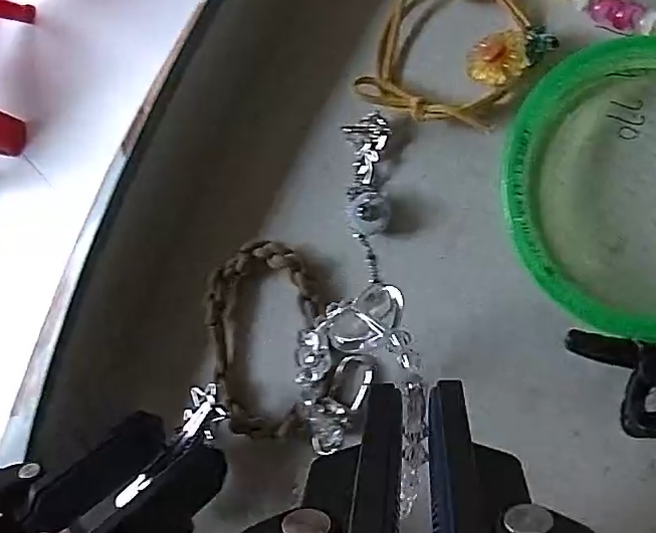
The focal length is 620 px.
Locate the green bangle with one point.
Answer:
[637, 206]

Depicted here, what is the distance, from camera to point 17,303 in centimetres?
121.2

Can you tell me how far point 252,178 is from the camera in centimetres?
20.2

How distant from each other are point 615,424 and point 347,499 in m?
0.090

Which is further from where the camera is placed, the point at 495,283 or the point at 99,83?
the point at 99,83

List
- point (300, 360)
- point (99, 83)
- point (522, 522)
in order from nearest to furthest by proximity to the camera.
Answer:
1. point (522, 522)
2. point (300, 360)
3. point (99, 83)

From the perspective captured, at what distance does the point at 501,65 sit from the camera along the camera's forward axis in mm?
155

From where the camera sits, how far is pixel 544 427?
15.3 centimetres

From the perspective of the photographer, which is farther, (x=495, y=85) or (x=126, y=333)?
(x=126, y=333)

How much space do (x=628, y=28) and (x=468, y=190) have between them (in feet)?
0.208

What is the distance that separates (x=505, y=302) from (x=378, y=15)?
0.098 meters

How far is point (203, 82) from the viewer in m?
0.192

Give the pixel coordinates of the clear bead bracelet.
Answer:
(408,482)

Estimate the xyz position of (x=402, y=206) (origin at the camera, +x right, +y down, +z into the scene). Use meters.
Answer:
(0.021, -0.017, 0.176)

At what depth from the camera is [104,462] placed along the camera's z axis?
0.594 ft

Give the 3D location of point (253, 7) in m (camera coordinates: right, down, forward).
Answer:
(-0.026, -0.084, 0.190)

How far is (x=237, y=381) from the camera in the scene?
0.657 feet

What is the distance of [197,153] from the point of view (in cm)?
20.6

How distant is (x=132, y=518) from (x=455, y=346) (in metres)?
0.102
